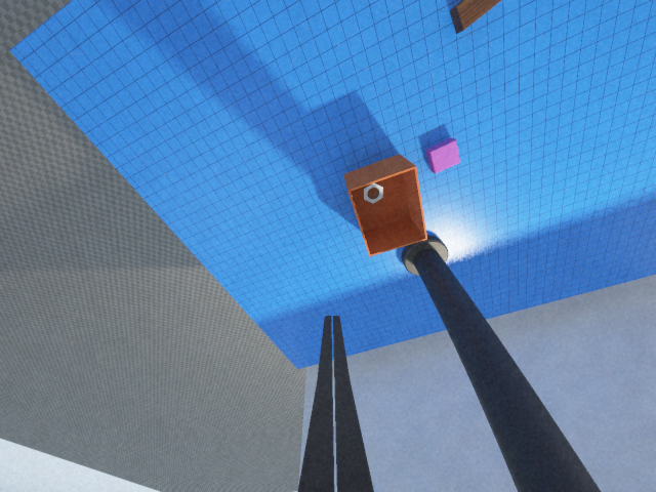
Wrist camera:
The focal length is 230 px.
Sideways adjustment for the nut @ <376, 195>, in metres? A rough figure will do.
right: 0.08 m
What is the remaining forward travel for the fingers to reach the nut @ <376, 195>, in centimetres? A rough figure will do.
30 cm
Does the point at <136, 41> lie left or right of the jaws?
left
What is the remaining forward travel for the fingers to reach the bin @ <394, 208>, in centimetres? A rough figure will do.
30 cm
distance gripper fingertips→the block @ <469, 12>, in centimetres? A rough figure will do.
39 cm
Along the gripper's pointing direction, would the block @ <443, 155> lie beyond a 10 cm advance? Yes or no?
yes
